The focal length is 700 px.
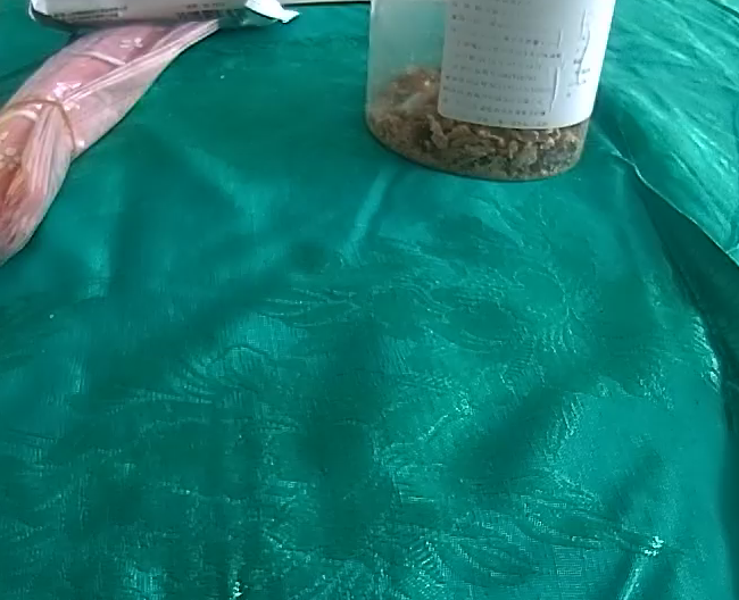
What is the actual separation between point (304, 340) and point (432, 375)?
1.28 inches

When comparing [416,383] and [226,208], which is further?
[226,208]

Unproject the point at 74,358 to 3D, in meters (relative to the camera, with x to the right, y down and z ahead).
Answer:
(-0.073, 0.012, 0.165)

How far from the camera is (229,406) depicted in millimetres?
154

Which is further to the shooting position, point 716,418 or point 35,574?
point 716,418

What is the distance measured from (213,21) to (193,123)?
2.90 inches

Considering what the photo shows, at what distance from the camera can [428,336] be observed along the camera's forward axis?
173mm

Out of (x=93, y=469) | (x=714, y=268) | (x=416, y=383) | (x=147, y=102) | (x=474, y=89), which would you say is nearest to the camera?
(x=93, y=469)

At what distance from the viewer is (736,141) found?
0.291m

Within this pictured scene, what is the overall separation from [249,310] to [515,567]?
0.093 metres

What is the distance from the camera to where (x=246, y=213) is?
21.4cm

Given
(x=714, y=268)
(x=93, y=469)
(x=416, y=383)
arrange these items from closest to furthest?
1. (x=93, y=469)
2. (x=416, y=383)
3. (x=714, y=268)

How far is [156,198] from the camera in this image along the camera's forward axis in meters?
0.222

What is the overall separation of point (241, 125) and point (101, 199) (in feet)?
0.214

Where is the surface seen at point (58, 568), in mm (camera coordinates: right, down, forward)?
(-61, 50, 120)

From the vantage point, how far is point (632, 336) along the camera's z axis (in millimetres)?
179

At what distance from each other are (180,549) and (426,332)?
81 mm

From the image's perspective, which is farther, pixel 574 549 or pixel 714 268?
pixel 714 268

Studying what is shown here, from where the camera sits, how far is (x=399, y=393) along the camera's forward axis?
0.521 feet

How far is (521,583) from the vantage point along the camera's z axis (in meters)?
0.123

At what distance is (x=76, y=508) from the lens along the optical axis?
13.2cm

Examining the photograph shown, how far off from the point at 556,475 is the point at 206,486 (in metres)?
0.074

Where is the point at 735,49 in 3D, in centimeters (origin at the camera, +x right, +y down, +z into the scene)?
(25.0, -18.8, 42.1)
